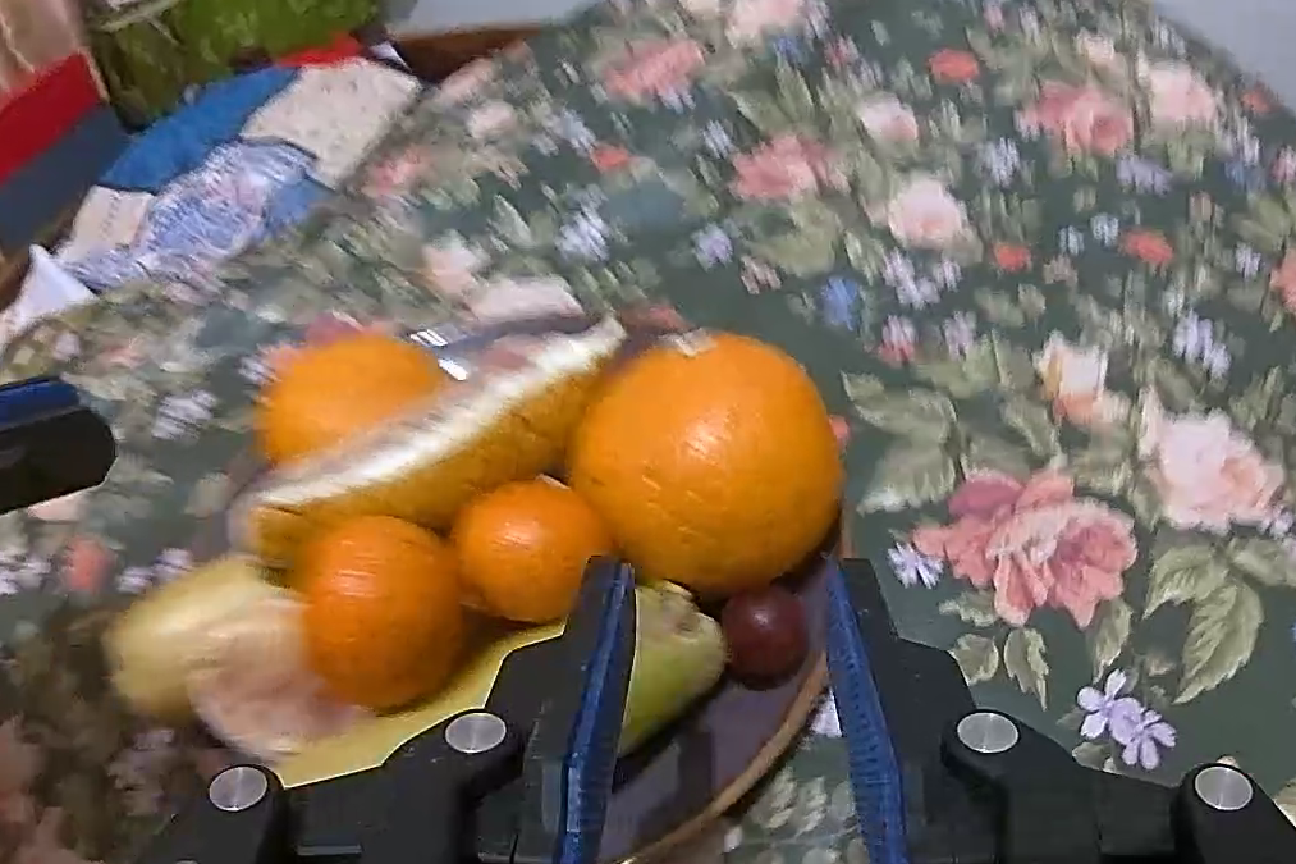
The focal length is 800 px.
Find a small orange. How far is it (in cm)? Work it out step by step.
Position in the image: (527, 540)
Opposite edges: (483, 607), (565, 486)
Size in pixels = sqrt((565 - 483)^2 + (607 - 486)^2) = 146 px
Real size: about 3.1 cm
Distance from the camera = focal length * real size / size in pixels = 800 * 3.1 / 146 = 17.0 cm
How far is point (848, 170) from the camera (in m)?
0.349
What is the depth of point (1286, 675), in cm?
16.6
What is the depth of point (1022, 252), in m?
0.309
